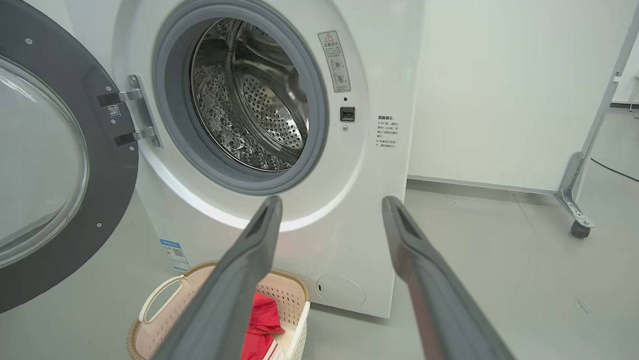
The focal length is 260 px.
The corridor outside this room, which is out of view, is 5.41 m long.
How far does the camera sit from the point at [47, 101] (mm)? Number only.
350
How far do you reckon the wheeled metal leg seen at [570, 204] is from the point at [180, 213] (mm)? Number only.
1172
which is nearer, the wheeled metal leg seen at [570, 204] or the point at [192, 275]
point at [192, 275]
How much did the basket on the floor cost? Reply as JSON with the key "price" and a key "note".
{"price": null, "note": "The photo can't show what the basket cost, so I can't tell."}
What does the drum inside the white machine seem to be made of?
It seems to be made of shiny metal.
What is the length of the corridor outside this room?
The corridor outside this room is 5.41 m long.
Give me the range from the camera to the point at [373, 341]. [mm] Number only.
499
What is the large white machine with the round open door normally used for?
It is normally used for washing clothes.
